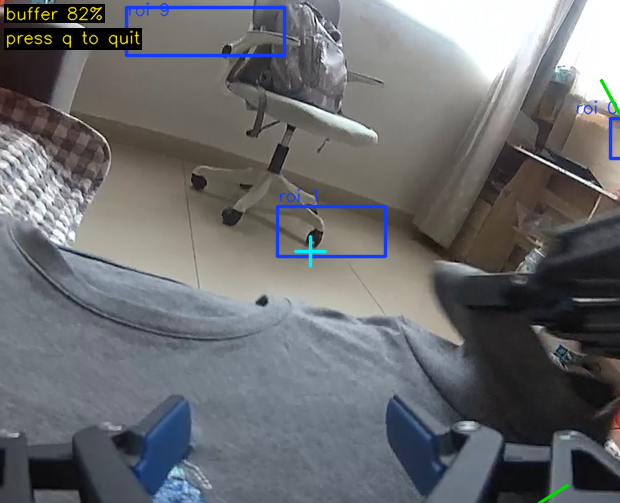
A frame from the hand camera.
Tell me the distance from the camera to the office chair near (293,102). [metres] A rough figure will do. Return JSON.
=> {"result_m": 1.5}
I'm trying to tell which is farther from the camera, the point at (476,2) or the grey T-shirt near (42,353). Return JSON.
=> {"result": "point at (476,2)"}
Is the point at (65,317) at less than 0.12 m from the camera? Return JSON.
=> {"result": false}
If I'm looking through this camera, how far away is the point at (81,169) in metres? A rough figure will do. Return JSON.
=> {"result_m": 0.6}
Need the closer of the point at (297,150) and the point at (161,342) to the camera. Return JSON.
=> {"result": "point at (161,342)"}
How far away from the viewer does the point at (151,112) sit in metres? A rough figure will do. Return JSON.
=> {"result_m": 2.0}
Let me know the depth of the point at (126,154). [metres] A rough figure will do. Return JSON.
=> {"result_m": 1.8}
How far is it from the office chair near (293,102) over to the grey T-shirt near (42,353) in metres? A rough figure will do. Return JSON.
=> {"result_m": 1.4}
